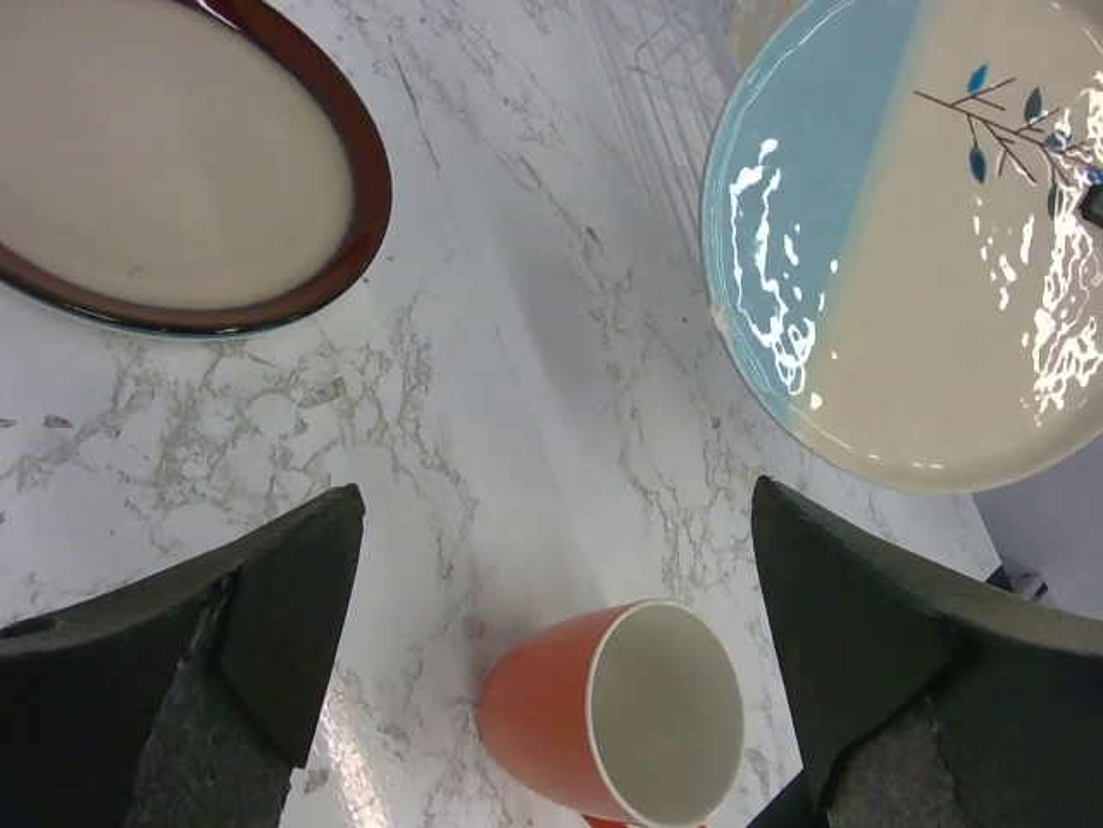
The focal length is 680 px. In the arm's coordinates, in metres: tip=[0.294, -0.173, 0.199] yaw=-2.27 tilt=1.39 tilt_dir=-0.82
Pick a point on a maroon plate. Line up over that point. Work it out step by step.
Maroon plate: pixel (281, 30)
Where the gripper would land: (311, 626)
Gap right in the image: about -0.076 m
Gap up in the image: about 0.284 m
Image right, in the arm's axes = (cos(yaw), sin(yaw)) = (cos(-2.27), sin(-2.27)) = (-0.644, -0.765)
Image up, in the arm's axes = (-sin(yaw), cos(yaw)) = (0.765, -0.644)
Move = gap right * image right + gap up * image up = -0.076 * (-0.644, -0.765) + 0.284 * (0.765, -0.644) = (0.266, -0.125) m
New position = tip + move = (0.294, -0.173) + (0.266, -0.125) = (0.560, -0.298) m
Distance to move = sqrt(0.266^2 + (-0.125)^2) = 0.294 m
Lined up to begin with (within 0.02 m)? 0.294 >= 0.02, so no
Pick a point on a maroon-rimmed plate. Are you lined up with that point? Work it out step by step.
Maroon-rimmed plate: pixel (254, 190)
Where the gripper would land: (311, 626)
Gap right in the image: about -0.067 m
Gap up in the image: about 0.190 m
Image right, in the arm's axes = (cos(yaw), sin(yaw)) = (cos(-2.27), sin(-2.27)) = (-0.644, -0.765)
Image up, in the arm's axes = (-sin(yaw), cos(yaw)) = (0.765, -0.644)
Move = gap right * image right + gap up * image up = -0.067 * (-0.644, -0.765) + 0.190 * (0.765, -0.644) = (0.188, -0.071) m
New position = tip + move = (0.294, -0.173) + (0.188, -0.071) = (0.482, -0.244) m
Distance to move = sqrt(0.188^2 + (-0.071)^2) = 0.201 m
Lined up (within 0.02 m)? 0.201 >= 0.02, so no
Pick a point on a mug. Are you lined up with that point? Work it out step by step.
Mug: pixel (610, 711)
Where the gripper would land: (311, 626)
Gap right in the image: about 0.133 m
Gap up in the image: about -0.031 m
Image right, in the arm's axes = (cos(yaw), sin(yaw)) = (cos(-2.27), sin(-2.27)) = (-0.644, -0.765)
Image up, in the arm's axes = (-sin(yaw), cos(yaw)) = (0.765, -0.644)
Move = gap right * image right + gap up * image up = 0.133 * (-0.644, -0.765) + (-0.031) * (0.765, -0.644) = (-0.109, -0.082) m
New position = tip + move = (0.294, -0.173) + (-0.109, -0.082) = (0.185, -0.255) m
Distance to move = sqrt((-0.109)^2 + (-0.082)^2) = 0.136 m
Lined up (within 0.02 m)? 0.136 >= 0.02, so no
